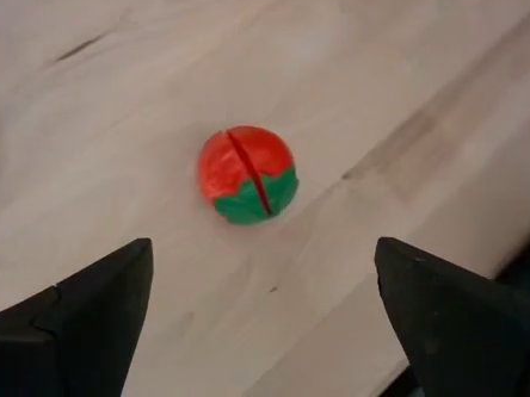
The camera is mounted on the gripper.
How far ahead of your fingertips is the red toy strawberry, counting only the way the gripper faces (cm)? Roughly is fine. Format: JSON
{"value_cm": 5}

